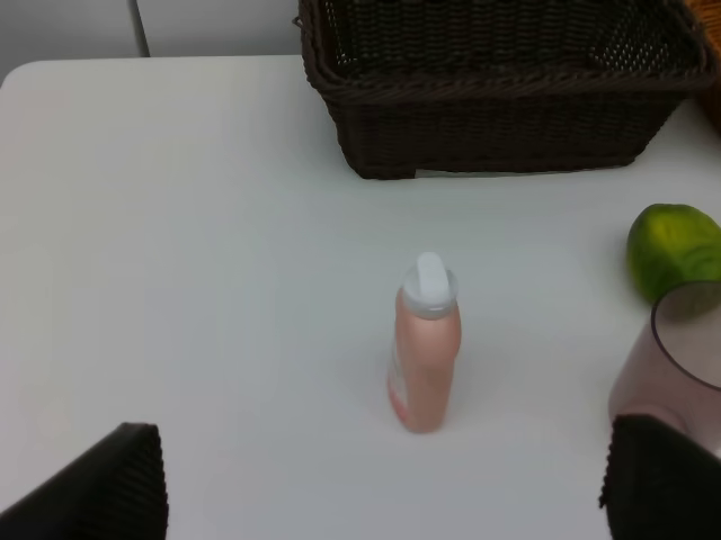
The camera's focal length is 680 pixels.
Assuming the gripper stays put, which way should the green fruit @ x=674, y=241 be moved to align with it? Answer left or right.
Left
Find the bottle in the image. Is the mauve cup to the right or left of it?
Right
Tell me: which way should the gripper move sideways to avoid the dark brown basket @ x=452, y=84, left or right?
Left
